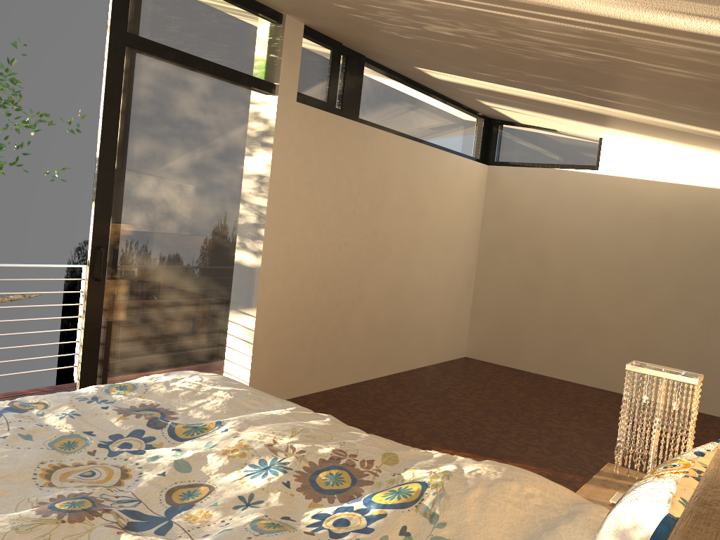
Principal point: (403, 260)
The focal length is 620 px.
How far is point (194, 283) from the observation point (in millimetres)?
3530

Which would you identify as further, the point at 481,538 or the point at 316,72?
the point at 316,72

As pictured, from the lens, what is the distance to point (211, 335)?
12.1 feet

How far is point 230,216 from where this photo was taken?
3.68 meters

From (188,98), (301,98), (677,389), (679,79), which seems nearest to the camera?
(677,389)

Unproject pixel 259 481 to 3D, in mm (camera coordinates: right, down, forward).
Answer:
(-351, 536, 1510)

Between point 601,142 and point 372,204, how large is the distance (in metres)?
2.40

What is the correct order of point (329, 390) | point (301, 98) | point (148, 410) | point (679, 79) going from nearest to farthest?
point (148, 410) → point (679, 79) → point (301, 98) → point (329, 390)

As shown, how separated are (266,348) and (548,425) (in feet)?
6.59

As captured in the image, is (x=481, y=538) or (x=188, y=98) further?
(x=188, y=98)

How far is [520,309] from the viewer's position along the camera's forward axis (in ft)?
20.0

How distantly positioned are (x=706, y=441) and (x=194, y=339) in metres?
3.52

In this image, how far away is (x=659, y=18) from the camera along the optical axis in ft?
7.36

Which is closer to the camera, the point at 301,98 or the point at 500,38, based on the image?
the point at 500,38

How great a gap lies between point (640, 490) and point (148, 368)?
281 centimetres

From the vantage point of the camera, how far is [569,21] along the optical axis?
8.34ft

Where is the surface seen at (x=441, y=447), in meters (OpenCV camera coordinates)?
(0.22, 1.10, 3.65)

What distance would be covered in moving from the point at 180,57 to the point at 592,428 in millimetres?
3547

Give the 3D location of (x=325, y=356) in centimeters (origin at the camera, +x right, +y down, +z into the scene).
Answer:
(-57, 70, 453)

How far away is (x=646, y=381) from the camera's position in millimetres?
2203

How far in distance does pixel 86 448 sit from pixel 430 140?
170 inches

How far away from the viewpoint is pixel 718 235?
16.9 ft

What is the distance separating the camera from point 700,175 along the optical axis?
5232mm
